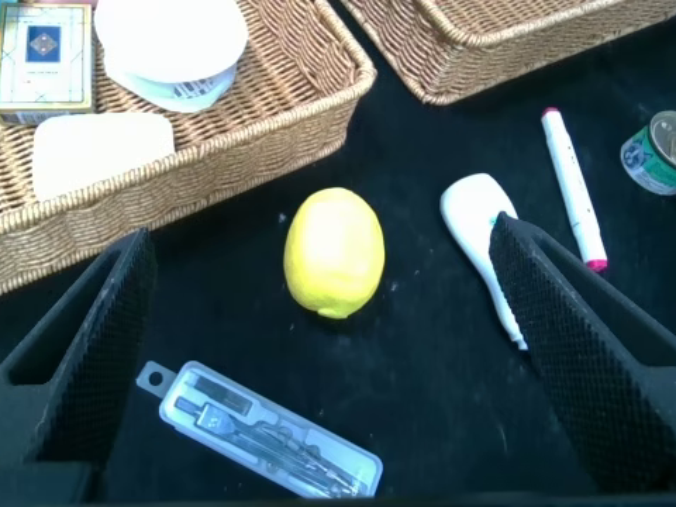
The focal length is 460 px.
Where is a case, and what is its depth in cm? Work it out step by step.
Pixel: (259, 431)
Edge pixels: (255, 473), (287, 410)
Size in the image = √((287 − 255)² + (473 − 410)²) = 71 px
True size ≈ 3.7 cm
Distance from the camera = focal length × true size / size in the image = 460 × 3.7 / 71 = 24.0 cm
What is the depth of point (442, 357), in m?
0.299
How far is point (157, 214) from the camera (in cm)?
28.8
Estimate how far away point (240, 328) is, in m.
0.285
